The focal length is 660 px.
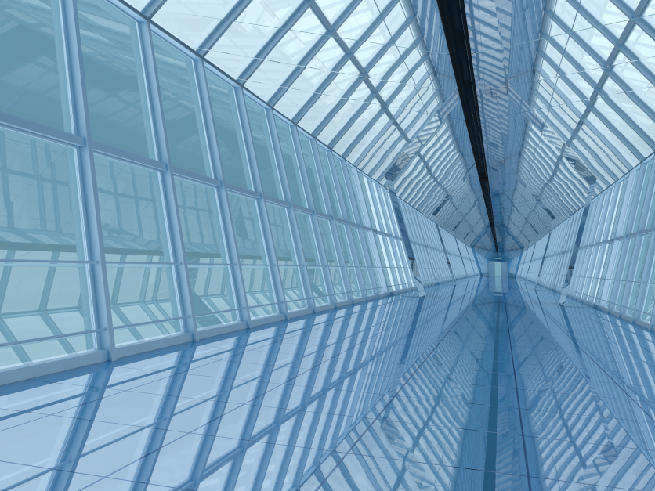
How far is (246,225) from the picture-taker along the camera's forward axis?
30.8 m

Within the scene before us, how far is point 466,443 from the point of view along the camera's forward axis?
4.76 metres

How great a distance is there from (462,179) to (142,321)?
68.9 ft

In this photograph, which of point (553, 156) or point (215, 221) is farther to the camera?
point (215, 221)

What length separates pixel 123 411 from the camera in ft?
16.7

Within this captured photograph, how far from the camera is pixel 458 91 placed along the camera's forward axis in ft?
32.0

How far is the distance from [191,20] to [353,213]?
1431cm

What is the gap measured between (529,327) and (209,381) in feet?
30.3

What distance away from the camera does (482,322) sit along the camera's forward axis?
14.9 meters

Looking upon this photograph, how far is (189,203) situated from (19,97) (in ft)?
64.9

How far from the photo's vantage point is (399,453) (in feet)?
14.6

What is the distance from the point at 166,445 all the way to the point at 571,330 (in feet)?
36.6

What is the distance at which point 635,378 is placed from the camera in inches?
316

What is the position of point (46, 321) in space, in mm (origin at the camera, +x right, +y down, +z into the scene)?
(-16404, 4221, 41184)

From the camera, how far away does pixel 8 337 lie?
42783mm

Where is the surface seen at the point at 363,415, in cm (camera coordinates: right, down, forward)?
(26, 119, 541)

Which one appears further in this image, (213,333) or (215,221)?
(215,221)

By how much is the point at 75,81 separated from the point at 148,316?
29.1 metres

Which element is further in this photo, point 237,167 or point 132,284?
point 132,284

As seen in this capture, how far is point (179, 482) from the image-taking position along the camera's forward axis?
12.1 feet

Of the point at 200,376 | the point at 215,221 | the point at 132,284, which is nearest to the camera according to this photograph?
the point at 200,376

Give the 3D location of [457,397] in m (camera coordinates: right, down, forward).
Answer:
(1.12, 1.24, 6.33)

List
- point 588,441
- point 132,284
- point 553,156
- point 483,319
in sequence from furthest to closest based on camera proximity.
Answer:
point 132,284
point 553,156
point 483,319
point 588,441
